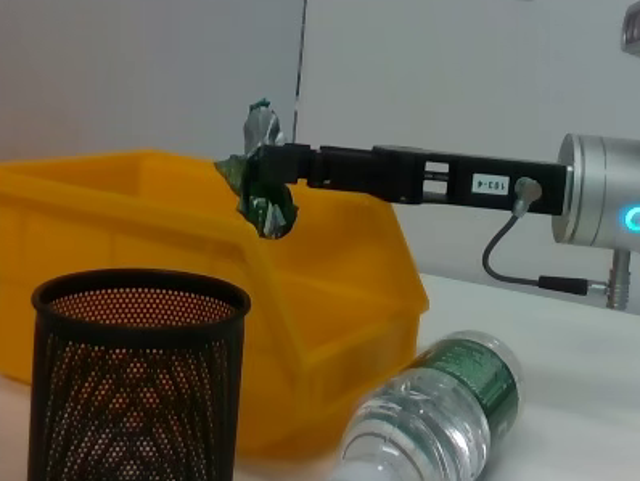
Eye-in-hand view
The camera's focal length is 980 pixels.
- the bottle at column 417, row 448 observed depth: 0.412 meters.
- the pen holder at column 135, row 425 observed depth: 0.361 meters.
- the bin at column 177, row 232 observed depth: 0.478 meters.
